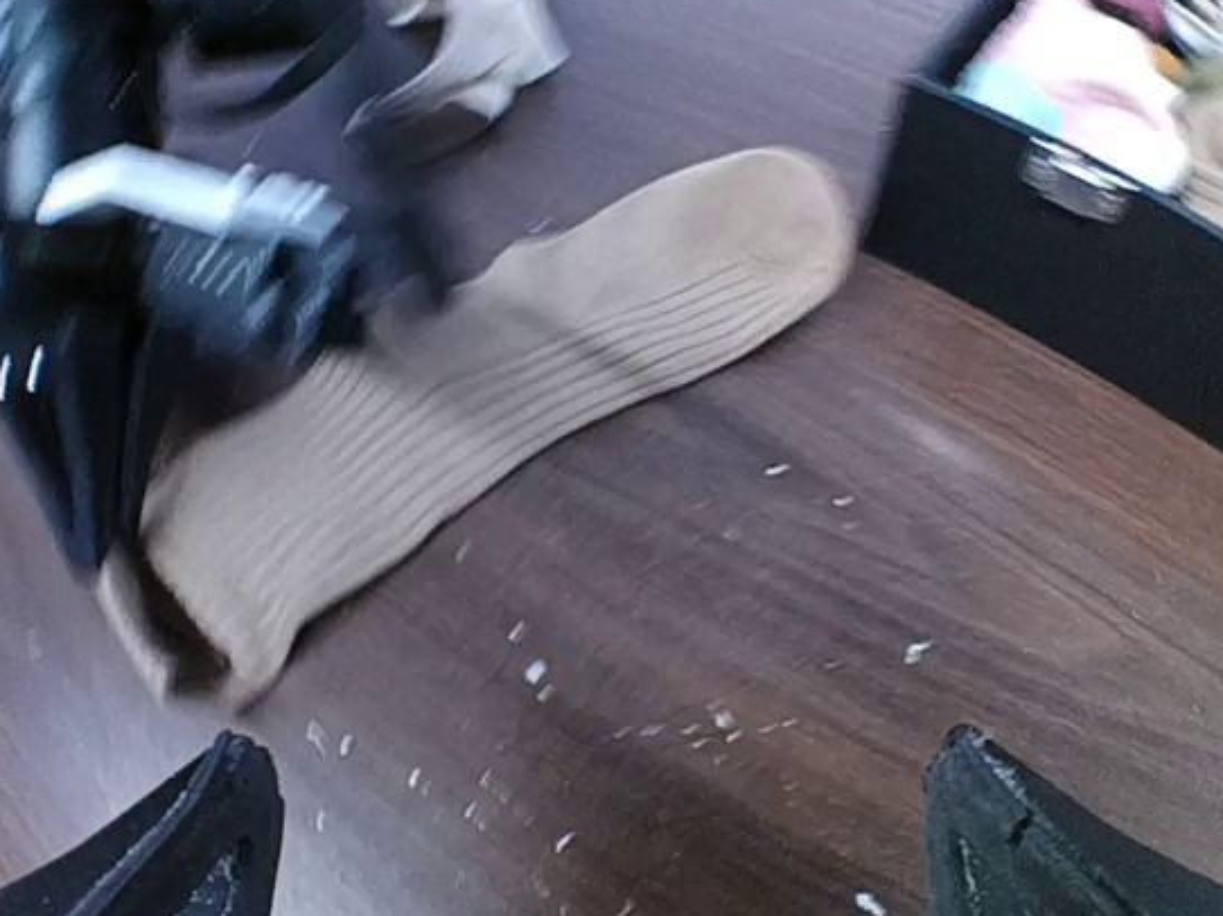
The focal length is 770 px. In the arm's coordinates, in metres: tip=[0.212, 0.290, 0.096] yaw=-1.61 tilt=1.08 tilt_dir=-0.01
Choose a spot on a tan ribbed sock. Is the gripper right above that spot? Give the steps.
Tan ribbed sock: at (287, 508)
Spot straight below the gripper: (620, 834)
Gap right in the picture ≈ -0.098 m
Gap up in the picture ≈ 0.090 m
Picture right, in the arm's axes = (cos(yaw), sin(yaw)) = (cos(-1.61), sin(-1.61)) = (-0.039, -0.999)
Picture up, in the arm's axes = (-sin(yaw), cos(yaw)) = (0.999, -0.039)
Move = gap right × picture right + gap up × picture up = -0.098 × (-0.039, -0.999) + 0.090 × (0.999, -0.039) = (0.094, 0.094) m
Target = tip + move = (0.212, 0.290) + (0.094, 0.094) = (0.306, 0.384) m
Distance to move = √(0.094² + 0.094²) = 0.133 m
Lined up (within 0.02 m)? 0.133 ≥ 0.02, so no
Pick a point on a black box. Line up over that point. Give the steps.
Black box: at (1023, 226)
Spot straight below the gripper: (620, 834)
Gap right in the picture ≈ 0.138 m
Gap up in the picture ≈ 0.159 m
Picture right, in the arm's axes = (cos(yaw), sin(yaw)) = (cos(-1.61), sin(-1.61)) = (-0.039, -0.999)
Picture up, in the arm's axes = (-sin(yaw), cos(yaw)) = (0.999, -0.039)
Move = gap right × picture right + gap up × picture up = 0.138 × (-0.039, -0.999) + 0.159 × (0.999, -0.039) = (0.153, -0.144) m
Target = tip + move = (0.212, 0.290) + (0.153, -0.144) = (0.365, 0.146) m
Distance to move = √(0.153² + (-0.144)²) = 0.210 m
Lined up before the move (within 0.02 m)? 0.210 ≥ 0.02, so no
